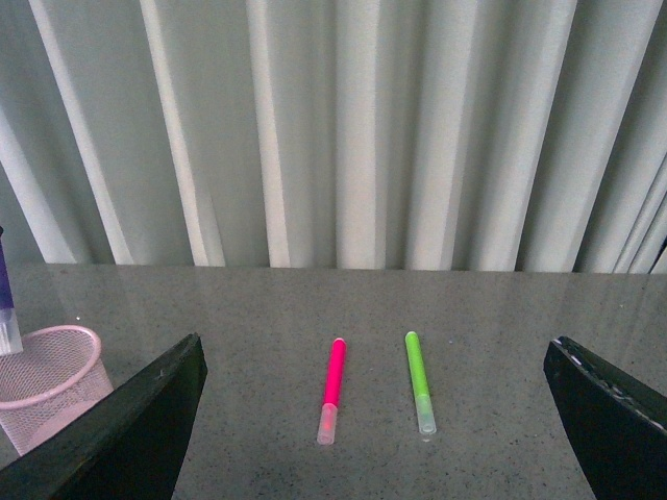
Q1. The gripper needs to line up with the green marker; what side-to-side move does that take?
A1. 79 millimetres right

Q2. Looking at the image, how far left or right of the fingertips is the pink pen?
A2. 6 millimetres left

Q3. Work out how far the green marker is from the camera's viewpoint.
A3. 422 millimetres

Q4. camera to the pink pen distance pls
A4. 455 millimetres

